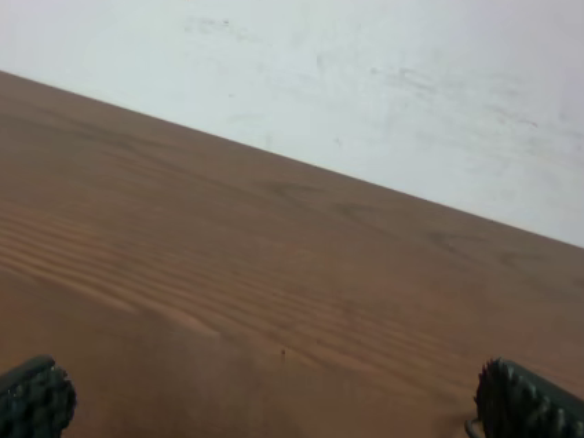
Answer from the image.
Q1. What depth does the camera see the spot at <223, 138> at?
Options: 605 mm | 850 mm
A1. 605 mm

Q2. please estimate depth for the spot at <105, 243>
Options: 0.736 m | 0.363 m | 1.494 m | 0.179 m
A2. 0.363 m

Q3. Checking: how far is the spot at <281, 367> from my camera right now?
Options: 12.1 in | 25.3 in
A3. 12.1 in

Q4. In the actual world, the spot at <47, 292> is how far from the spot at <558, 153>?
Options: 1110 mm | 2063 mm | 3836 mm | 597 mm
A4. 597 mm

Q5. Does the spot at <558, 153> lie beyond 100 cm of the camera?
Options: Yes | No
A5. No

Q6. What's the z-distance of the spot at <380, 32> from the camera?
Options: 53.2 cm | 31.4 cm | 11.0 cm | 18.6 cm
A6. 53.2 cm

